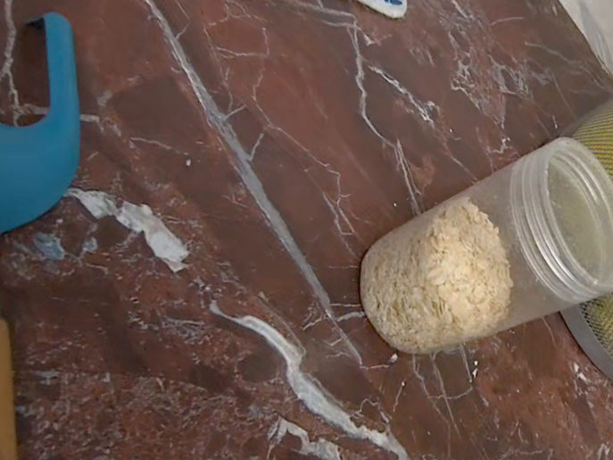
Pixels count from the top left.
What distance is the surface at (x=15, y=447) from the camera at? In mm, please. approximately 205mm
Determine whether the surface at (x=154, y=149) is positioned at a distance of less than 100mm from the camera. no
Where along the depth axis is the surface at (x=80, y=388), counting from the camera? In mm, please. approximately 236mm
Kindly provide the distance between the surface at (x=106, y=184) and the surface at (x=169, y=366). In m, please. approximately 0.07m
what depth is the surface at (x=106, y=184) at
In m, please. approximately 0.26m
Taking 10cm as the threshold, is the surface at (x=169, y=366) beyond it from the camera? yes
